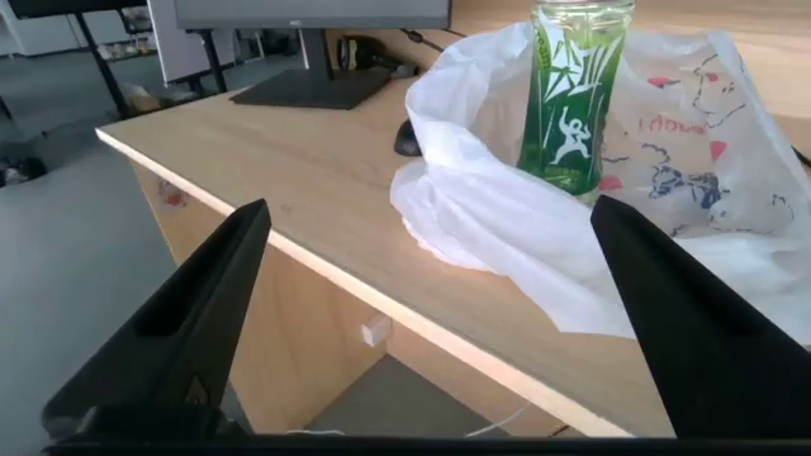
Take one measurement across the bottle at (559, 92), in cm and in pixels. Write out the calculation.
Actual size ~ 5.7 cm
Opposite edges: (530, 87), (609, 102)
Apparent size = sqrt((609 - 530)**2 + (102 - 87)**2) = 80 px
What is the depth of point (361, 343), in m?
1.377
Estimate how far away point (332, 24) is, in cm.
65.2
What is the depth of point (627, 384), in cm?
25.8
